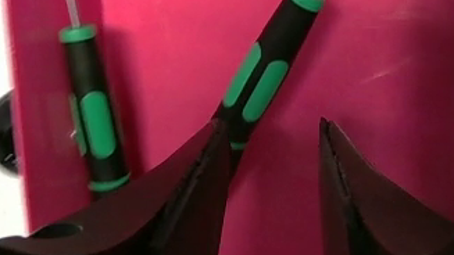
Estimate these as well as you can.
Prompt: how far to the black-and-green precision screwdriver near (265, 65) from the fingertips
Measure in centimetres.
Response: Approximately 1.9cm.

